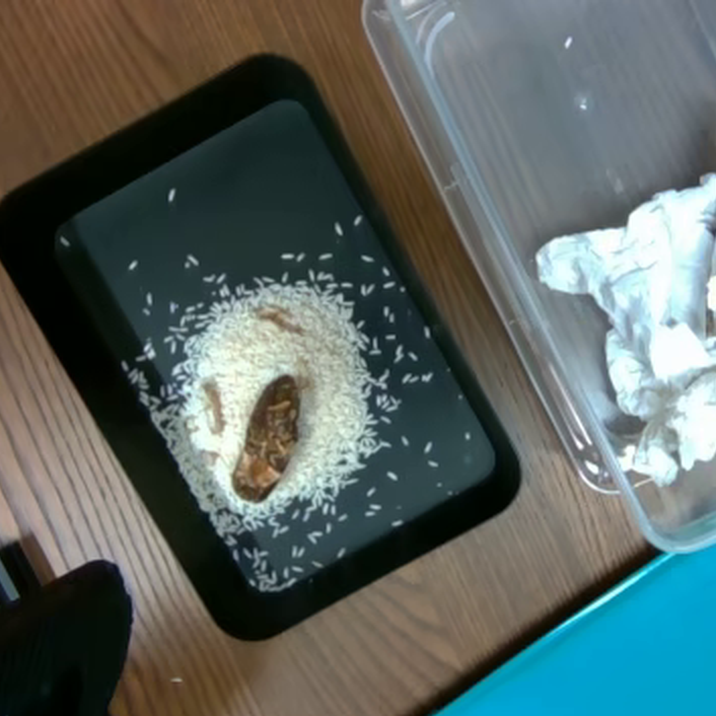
<question>will need to grip the black tray, how wide is it
Answer in cm. No need to be exact.</question>
<answer>19 cm</answer>
<question>What's the end-to-end length of the black tray (cm)? No need to be exact.</question>
<answer>28 cm</answer>
<question>How far off is the black tray from whoever took this picture (cm)? No need to be exact.</question>
<answer>37 cm</answer>
